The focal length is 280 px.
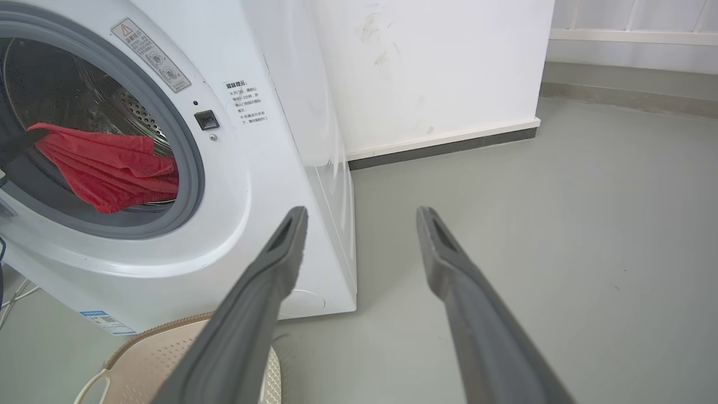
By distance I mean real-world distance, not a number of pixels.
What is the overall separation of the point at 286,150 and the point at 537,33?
0.909 meters

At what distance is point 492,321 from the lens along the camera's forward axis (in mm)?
67

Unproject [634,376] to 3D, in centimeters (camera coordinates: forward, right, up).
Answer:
(42.9, 46.6, -29.8)

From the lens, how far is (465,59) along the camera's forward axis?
85.2 cm

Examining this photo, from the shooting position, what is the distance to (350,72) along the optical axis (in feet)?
2.842

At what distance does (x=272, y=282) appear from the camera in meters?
0.077

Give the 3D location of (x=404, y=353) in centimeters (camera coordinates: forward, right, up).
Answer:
(53.7, 9.5, -30.4)

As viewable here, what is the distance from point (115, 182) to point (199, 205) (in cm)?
13.5

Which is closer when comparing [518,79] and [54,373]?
[54,373]

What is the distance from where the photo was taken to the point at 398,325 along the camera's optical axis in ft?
1.916

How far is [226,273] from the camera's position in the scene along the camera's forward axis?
1.628ft

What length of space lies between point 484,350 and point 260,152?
334 mm

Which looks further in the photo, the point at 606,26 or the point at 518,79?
the point at 606,26

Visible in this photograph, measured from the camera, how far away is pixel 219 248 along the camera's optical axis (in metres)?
0.477

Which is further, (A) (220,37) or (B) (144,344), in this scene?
(B) (144,344)

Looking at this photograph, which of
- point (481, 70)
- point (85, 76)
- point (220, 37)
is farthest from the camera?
point (481, 70)

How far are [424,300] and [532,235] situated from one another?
33.0 centimetres

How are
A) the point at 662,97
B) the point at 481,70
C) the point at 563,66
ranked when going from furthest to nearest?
the point at 563,66, the point at 662,97, the point at 481,70

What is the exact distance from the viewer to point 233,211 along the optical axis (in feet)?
1.411

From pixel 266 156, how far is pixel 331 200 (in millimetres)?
183

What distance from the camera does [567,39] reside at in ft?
4.041

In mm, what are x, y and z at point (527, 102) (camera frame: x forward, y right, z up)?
(945, 593, 332)

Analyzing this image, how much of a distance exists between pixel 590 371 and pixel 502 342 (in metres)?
0.597
